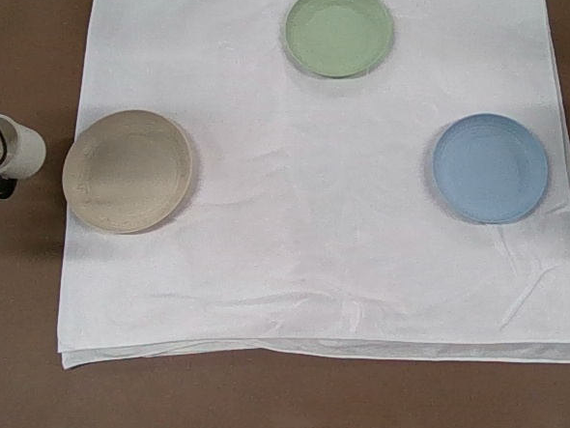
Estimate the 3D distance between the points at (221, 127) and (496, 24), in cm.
56.6
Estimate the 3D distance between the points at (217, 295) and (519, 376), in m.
0.508
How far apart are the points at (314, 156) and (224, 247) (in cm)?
22.6
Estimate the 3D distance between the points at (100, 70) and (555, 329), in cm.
93.5
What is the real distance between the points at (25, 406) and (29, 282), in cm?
19.8
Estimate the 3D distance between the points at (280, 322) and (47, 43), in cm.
72.1
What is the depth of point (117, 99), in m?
1.179
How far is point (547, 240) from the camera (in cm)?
107.0
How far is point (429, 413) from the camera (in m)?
0.983
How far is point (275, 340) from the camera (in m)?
1.006
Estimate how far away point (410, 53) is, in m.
1.200
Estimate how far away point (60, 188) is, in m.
1.112
